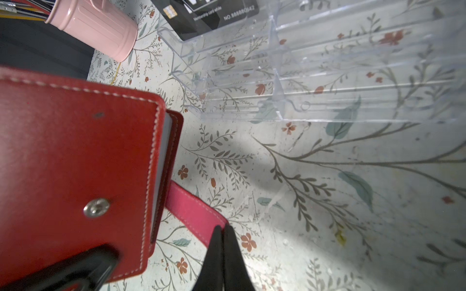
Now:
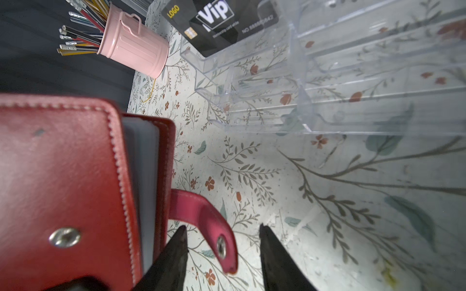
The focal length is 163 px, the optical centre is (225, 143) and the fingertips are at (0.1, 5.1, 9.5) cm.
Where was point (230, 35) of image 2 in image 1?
[212, 20]
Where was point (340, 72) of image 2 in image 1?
[307, 68]
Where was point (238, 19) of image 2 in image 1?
[221, 4]
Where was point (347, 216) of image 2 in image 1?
[310, 191]
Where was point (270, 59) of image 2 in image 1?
[247, 52]
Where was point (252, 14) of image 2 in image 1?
[234, 1]
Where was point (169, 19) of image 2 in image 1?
out of view
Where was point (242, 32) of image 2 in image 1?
[224, 18]
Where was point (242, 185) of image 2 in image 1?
[217, 172]
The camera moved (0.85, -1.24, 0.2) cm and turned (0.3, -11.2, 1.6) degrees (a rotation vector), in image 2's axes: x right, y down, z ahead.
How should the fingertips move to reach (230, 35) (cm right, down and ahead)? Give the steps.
In image 1: (212, 20)
Lens distortion: small, but non-square pixels can throw off triangulation
Depth by eye ≈ 13.7 cm
Right of the camera ≈ 0.4 cm
Down from the camera ≈ -8.5 cm
Offset = (right, down, depth) - fingertips = (0.4, -8.5, 13.7) - (0.1, 5.1, 9.5) = (0.3, -13.6, 4.2) cm
Would the fingertips close on that exact spot? no
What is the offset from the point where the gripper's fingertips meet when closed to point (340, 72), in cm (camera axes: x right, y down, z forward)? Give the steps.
In image 1: (307, 68)
Lens distortion: small
With the camera's turn undone = (307, 68) rotated by (-0.3, 11.2, -1.6) degrees = (349, 56)
Shift in y = 56 - 72 = -16 px
Pixels from centre = 56 - 143 = -87 px
Depth = (focal length * move down - pixels from centre * move ahead) / shift = (163 * (-1.24) - (-87) * 0.2) / (-16) = (-202.12 - (-17.4)) / (-16) = -184.72 / (-16) = 11.5 cm
Right of the camera ≈ 8.1 cm
Down from the camera ≈ -4.7 cm
Offset = (right, down, depth) - fingertips = (8.1, -4.7, 11.5) - (0.1, 5.1, 9.5) = (8.0, -9.8, 2.0) cm
Would the fingertips close on that exact spot? no
